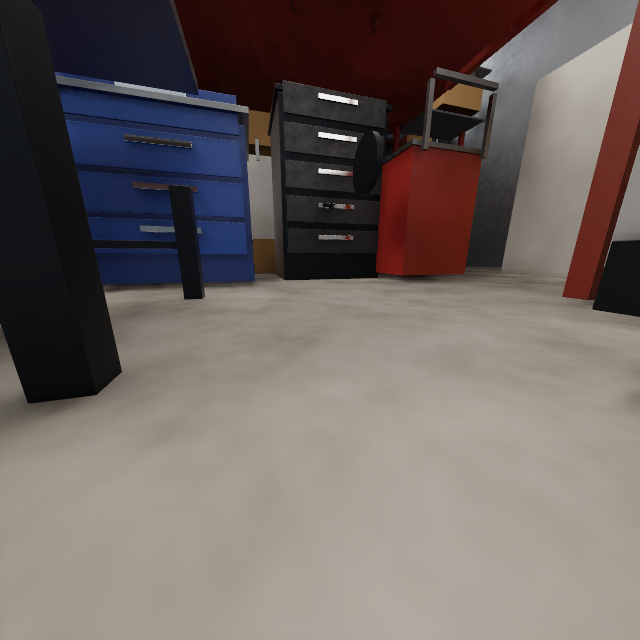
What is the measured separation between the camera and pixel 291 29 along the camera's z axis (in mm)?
2486

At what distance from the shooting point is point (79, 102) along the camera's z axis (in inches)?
44.07

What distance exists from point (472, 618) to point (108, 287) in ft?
6.129

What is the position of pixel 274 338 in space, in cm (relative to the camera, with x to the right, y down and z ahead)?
(-10.0, 4.1, 53.0)

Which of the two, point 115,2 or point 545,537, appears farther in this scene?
point 115,2

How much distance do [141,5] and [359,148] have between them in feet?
3.635

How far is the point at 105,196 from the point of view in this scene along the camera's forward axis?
122.7 cm

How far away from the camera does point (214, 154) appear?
4.298 feet

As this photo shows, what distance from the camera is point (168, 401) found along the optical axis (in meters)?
0.299

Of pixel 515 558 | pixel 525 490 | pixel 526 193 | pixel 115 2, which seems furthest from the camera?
pixel 526 193

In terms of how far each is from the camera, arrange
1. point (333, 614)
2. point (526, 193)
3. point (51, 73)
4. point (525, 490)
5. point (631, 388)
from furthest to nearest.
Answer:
point (526, 193) > point (631, 388) > point (51, 73) > point (525, 490) > point (333, 614)

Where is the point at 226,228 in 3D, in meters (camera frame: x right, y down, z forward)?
(-0.549, -0.537, 1.413)

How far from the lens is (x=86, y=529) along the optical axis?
15.8 centimetres

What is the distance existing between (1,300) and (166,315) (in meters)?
0.489

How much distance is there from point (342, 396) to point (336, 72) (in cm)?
426.4

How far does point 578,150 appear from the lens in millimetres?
2042

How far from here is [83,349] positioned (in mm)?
296

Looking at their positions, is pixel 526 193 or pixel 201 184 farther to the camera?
pixel 526 193

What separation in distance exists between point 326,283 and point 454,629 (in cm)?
157.7

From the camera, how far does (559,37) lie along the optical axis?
333.8 centimetres

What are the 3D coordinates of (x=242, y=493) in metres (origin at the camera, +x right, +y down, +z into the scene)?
(-0.059, 0.132, 0.183)

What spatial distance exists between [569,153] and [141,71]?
3.126 m

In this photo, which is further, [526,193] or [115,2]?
[526,193]
